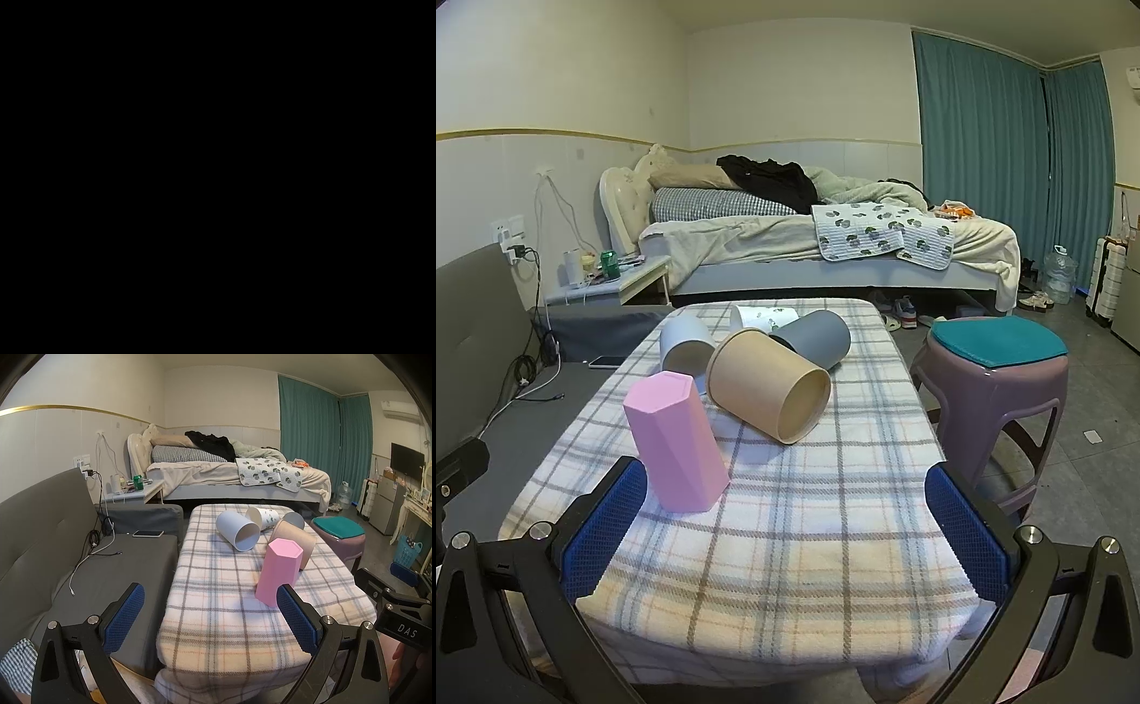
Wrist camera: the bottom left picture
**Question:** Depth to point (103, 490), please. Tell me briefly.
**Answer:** 103.2 cm.

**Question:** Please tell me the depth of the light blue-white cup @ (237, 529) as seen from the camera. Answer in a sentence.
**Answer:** That's 34.5 cm.

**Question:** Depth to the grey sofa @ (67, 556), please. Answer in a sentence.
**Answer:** The depth is 54.4 cm.

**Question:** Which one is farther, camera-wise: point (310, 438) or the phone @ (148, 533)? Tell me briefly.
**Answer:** Probably point (310, 438).

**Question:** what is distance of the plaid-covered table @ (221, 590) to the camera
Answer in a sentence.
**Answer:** I'd say 27.5 cm.

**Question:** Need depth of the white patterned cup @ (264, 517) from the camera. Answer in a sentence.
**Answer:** I'd say 41.8 cm.

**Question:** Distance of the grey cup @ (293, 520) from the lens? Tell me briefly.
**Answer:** 38.3 cm or so.

